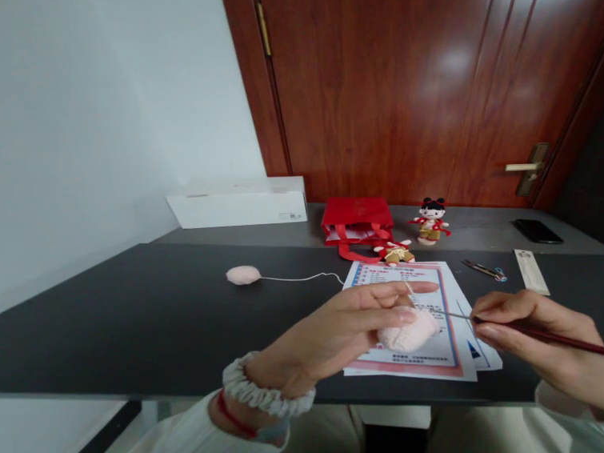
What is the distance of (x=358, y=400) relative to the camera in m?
0.32

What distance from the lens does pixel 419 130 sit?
30.73 inches

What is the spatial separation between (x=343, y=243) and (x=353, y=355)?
1.448 feet

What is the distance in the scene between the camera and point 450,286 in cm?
41.9

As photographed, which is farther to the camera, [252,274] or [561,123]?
[561,123]

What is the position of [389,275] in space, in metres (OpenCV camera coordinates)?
(0.174, 0.133, 0.488)

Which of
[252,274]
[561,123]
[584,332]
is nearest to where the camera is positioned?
[584,332]

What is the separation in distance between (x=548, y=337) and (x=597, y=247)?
27.26 inches

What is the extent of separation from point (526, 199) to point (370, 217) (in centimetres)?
67.6

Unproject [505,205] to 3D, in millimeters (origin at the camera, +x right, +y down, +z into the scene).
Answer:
(757, -115, 796)

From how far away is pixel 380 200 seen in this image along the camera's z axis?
73.5 centimetres

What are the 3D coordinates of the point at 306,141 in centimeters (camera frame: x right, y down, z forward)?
(2.2, -37.8, 91.8)

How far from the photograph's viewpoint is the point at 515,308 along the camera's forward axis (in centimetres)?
12.7

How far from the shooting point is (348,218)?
654mm

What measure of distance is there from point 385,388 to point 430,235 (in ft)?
1.48

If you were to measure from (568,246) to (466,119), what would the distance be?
1.955ft

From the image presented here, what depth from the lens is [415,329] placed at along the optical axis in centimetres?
16.7

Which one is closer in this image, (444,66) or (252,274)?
(252,274)

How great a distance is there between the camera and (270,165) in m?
0.99

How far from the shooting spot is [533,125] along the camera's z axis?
656 millimetres

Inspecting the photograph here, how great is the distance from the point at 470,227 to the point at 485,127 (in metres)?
0.44

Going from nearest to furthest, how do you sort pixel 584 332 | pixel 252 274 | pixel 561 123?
pixel 584 332 → pixel 252 274 → pixel 561 123
